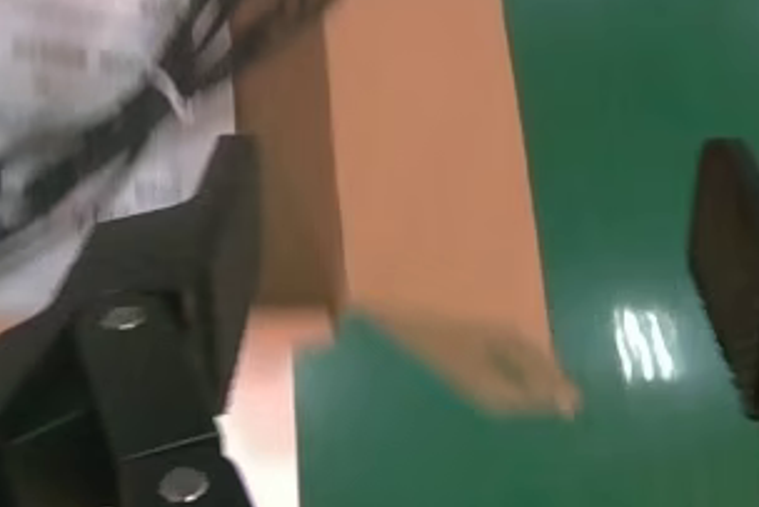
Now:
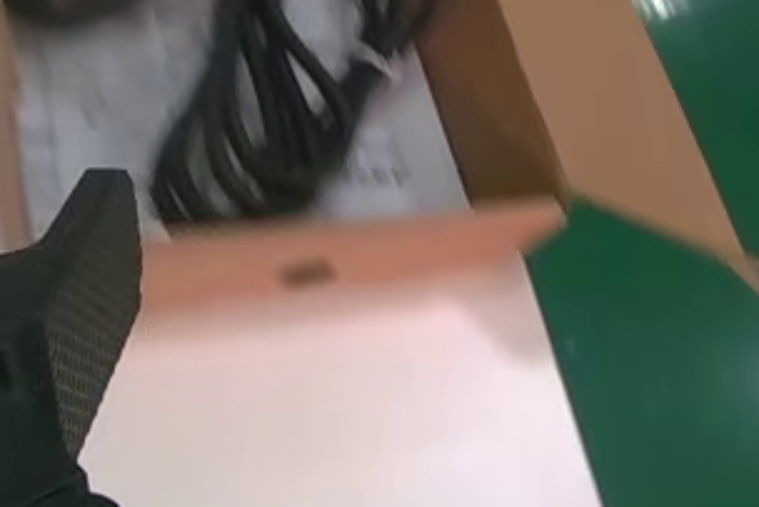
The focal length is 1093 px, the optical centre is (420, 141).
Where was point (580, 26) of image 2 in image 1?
[425, 89]
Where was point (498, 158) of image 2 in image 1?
[288, 250]
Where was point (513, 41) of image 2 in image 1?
[334, 115]
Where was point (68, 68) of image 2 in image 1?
out of view
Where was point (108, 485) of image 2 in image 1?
out of view
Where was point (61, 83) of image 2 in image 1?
out of view
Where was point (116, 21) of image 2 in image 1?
out of view
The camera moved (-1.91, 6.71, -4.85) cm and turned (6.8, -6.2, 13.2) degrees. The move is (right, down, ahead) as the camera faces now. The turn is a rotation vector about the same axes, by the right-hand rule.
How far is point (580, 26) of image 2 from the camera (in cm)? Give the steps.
In image 1: (425, 89)
Lens distortion: small
Without the rotation = (425, 89) rotated by (-6.8, 6.2, -13.2) degrees = (546, 205)
Disparity in y = 205 - 26 = 179 px
Pixels from centre = 205 - 141 = 64 px
Depth = (focal length * move down - pixels from centre * move ahead) / disparity = (1093 * 6.71 - 64 * (-4.85)) / 179 = (7334.03 - (-310.4)) / 179 = 7644.43 / 179 = 42.7 cm
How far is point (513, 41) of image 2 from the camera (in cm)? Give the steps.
In image 1: (334, 115)
Lens distortion: small
Without the rotation = (334, 115) rotated by (-6.8, 6.2, -13.2) degrees = (463, 251)
Disparity in y = 251 - 41 = 210 px
Pixels from centre = 251 - 141 = 110 px
Depth = (focal length * move down - pixels from centre * move ahead) / disparity = (1093 * 6.71 - 110 * (-4.85)) / 210 = (7334.03 - (-533.5)) / 210 = 7867.53 / 210 = 37.5 cm
